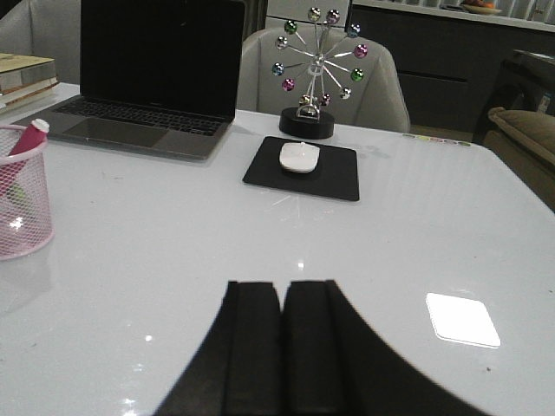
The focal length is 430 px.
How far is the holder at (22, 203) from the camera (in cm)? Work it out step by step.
Actual size ≈ 11.7 cm
Edges: (26, 126), (26, 255)
Size in the image = 255 - 126 = 129 px
Depth = focal length × actual size / size in the image = 430 × 11.7 / 129 = 39.0 cm
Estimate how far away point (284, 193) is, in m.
0.576
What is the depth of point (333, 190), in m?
0.601
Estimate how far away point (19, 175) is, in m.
0.366
